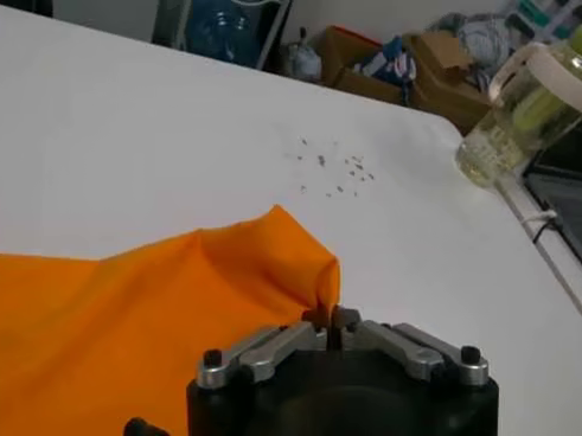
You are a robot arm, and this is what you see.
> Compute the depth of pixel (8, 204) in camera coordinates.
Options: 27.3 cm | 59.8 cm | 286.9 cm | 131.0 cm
27.3 cm
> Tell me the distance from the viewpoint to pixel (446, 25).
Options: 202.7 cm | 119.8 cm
202.7 cm
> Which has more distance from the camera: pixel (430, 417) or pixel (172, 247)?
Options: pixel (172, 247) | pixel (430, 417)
pixel (172, 247)
